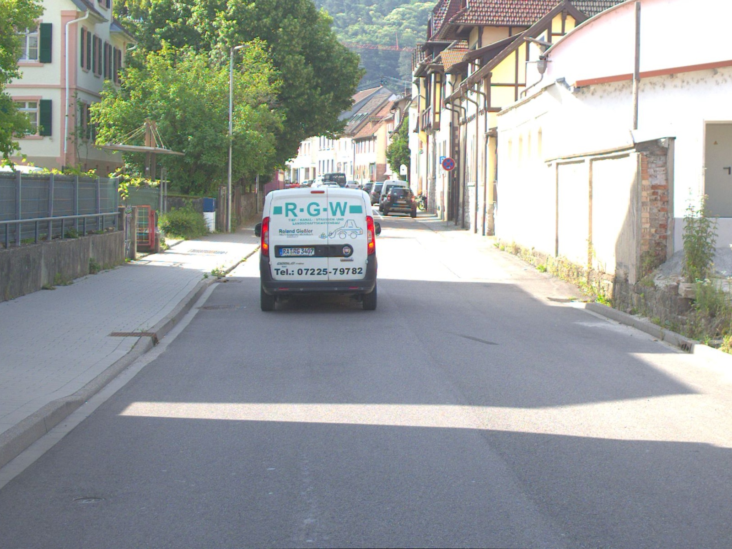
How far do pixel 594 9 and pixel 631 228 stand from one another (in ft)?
105

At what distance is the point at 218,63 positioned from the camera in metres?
65.2

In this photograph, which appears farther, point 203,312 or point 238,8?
point 238,8

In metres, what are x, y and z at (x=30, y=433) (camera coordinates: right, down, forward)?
(-2.34, 1.10, 10.94)

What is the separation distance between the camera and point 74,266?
1038 inches

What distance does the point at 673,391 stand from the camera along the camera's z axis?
48.6 ft

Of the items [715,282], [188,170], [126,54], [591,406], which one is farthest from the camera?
[126,54]

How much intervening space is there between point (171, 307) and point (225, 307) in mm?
1596

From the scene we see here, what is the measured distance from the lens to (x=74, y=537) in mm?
7935

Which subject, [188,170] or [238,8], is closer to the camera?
[188,170]

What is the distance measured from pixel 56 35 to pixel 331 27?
1266cm

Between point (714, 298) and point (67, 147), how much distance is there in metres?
51.1

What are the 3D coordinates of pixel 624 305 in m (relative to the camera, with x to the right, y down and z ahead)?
(4.18, 0.49, 25.26)

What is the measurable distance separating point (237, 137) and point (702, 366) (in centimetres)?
3786

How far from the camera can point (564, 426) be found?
1210 centimetres

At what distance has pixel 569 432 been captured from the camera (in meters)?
11.7

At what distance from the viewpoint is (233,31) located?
67466mm

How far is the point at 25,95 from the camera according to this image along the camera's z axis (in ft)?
221

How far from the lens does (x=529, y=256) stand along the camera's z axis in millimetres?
39935

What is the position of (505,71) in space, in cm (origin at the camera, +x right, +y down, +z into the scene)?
(503, -729, 5643)

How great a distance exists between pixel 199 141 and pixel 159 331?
36.1 metres

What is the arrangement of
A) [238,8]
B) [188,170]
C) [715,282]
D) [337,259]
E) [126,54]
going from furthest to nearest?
[126,54], [238,8], [188,170], [337,259], [715,282]
